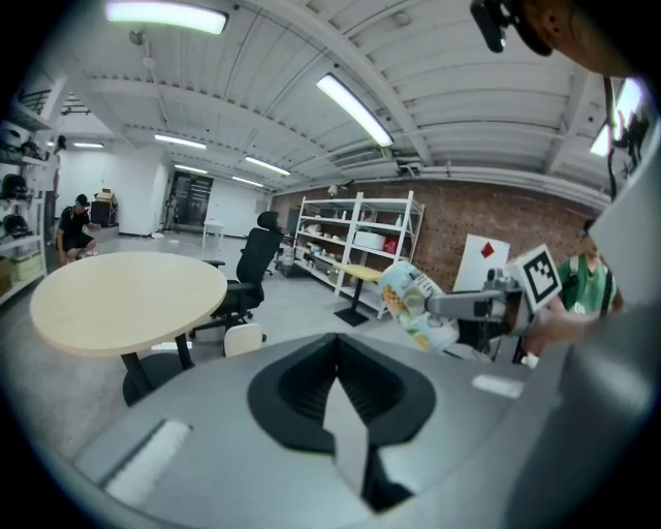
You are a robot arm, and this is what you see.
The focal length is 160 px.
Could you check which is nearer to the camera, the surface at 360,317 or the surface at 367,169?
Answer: The surface at 360,317
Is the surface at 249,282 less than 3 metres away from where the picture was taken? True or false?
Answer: True
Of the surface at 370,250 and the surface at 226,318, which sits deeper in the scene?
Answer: The surface at 370,250
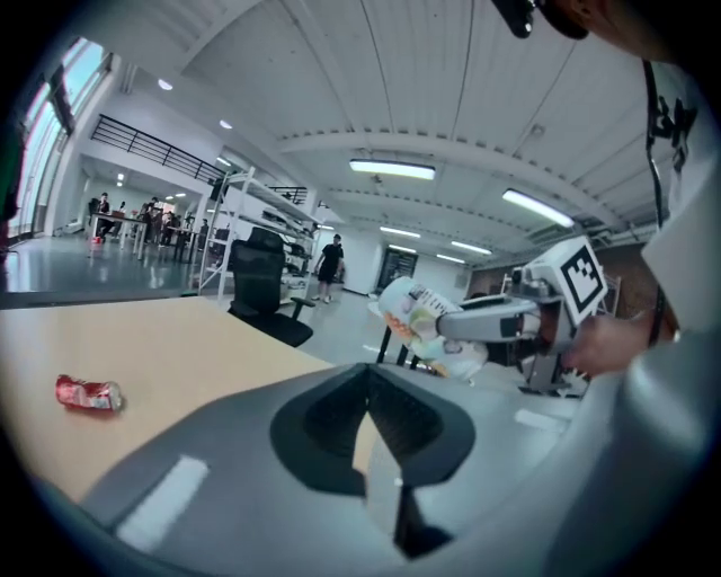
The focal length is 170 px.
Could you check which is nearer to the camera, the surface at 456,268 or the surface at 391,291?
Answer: The surface at 391,291
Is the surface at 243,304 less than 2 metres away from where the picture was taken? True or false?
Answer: True
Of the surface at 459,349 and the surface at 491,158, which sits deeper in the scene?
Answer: The surface at 491,158
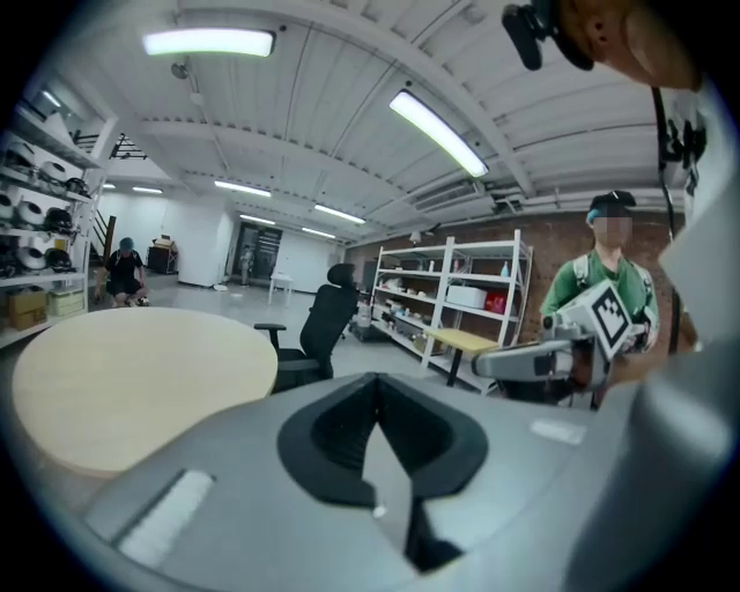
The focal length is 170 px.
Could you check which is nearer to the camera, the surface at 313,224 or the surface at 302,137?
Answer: The surface at 302,137
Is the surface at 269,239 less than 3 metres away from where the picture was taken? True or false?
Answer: False
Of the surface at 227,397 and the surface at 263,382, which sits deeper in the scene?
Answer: The surface at 263,382
